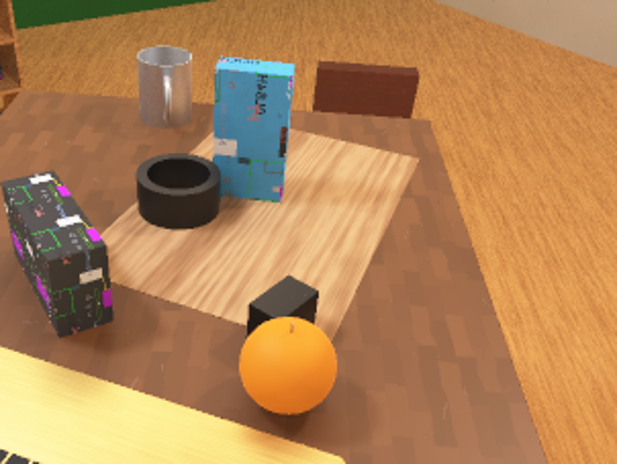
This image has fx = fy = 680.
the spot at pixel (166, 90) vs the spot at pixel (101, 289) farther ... The spot at pixel (166, 90)
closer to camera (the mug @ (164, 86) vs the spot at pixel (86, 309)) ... The spot at pixel (86, 309)
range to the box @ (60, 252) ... 59.3 centimetres
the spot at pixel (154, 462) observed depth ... 51.7 centimetres
